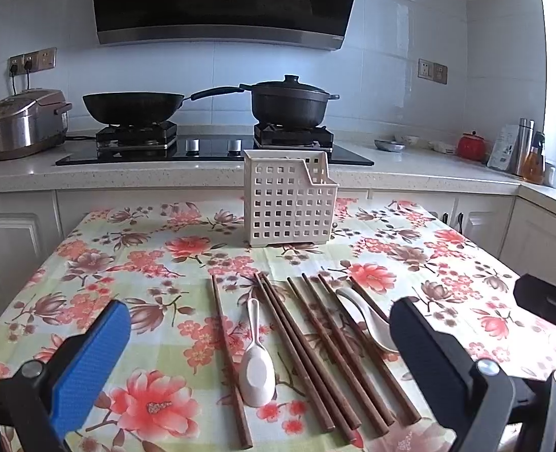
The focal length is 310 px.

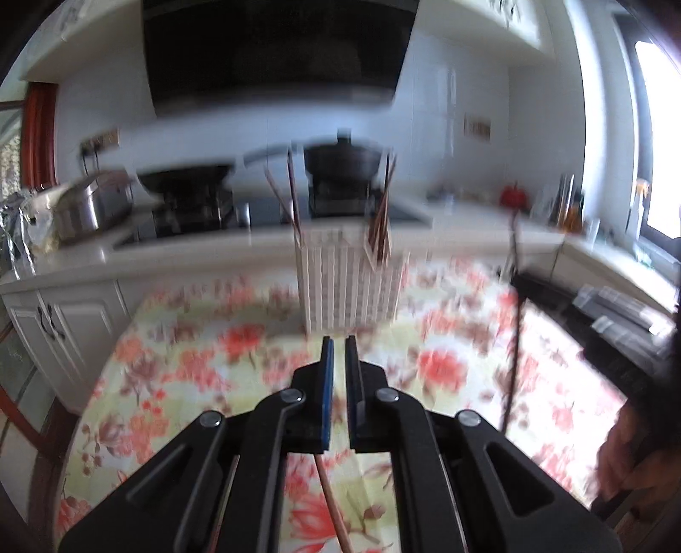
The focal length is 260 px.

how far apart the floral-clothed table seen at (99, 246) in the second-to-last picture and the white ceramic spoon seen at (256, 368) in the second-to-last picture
approximately 0.372 m
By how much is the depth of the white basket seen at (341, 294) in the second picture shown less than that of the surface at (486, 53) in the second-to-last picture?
0.701 m
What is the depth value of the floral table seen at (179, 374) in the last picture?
approximately 0.295 m
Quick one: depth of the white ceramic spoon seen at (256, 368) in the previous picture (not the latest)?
approximately 0.257 m
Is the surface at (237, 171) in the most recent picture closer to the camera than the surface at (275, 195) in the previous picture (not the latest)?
no
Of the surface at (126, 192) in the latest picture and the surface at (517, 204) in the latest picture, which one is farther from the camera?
the surface at (517, 204) in the latest picture
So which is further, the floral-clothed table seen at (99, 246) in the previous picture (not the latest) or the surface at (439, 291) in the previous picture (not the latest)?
the floral-clothed table seen at (99, 246) in the previous picture (not the latest)
